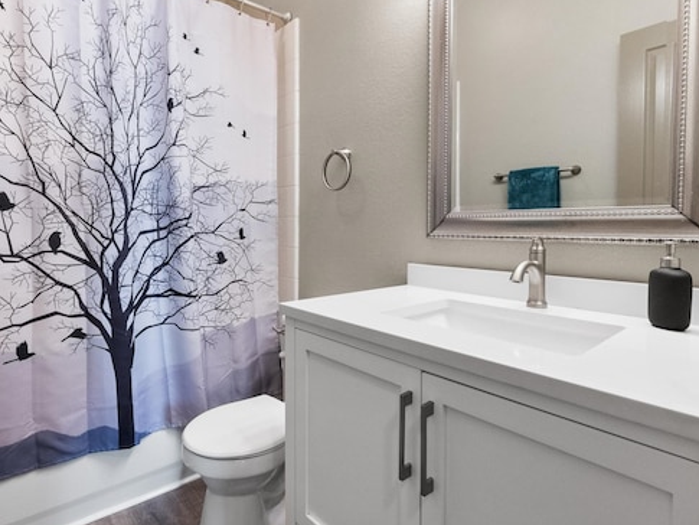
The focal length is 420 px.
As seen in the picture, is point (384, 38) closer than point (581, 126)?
No

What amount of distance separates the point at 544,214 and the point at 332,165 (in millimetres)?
892

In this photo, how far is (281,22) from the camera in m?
1.95

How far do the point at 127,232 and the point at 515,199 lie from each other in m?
1.36

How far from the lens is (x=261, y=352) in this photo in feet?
6.44

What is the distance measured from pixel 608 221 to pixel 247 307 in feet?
4.64

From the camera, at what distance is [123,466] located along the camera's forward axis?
66.3 inches

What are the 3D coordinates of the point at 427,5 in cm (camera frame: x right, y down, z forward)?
(25, -85, 137)

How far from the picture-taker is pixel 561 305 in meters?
1.13

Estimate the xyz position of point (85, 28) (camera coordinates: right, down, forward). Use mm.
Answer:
(-946, -840, 1410)

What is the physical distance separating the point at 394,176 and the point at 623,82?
710mm

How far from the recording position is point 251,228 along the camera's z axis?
1884 mm

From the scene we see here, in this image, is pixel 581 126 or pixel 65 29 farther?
pixel 65 29

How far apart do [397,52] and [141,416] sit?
1697mm

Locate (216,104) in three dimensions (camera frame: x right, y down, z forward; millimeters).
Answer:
(-567, -674, 1726)

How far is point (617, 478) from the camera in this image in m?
0.60

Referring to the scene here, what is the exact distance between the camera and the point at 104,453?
1634 mm

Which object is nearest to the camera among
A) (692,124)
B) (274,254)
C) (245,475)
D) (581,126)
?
(692,124)

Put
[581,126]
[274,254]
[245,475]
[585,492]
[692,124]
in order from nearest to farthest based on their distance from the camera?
[585,492], [692,124], [581,126], [245,475], [274,254]

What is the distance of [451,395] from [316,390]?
39cm

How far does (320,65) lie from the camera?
1.78 meters

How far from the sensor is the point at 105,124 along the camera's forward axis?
1468mm

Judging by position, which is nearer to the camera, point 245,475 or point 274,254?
point 245,475
